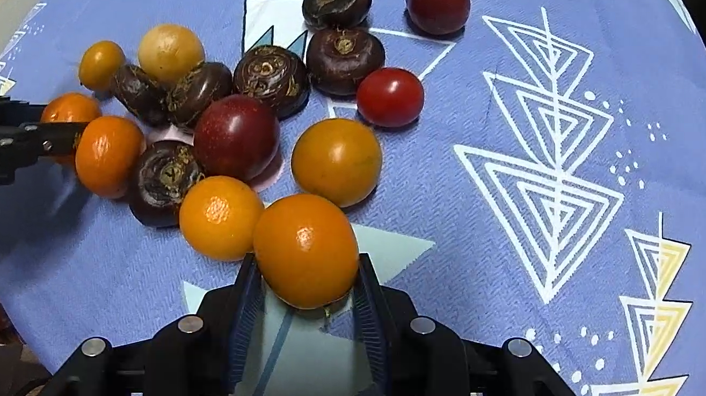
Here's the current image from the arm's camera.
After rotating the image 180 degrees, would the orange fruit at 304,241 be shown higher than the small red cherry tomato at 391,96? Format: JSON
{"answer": "yes"}
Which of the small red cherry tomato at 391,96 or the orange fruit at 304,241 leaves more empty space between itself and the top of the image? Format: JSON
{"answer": "the orange fruit"}
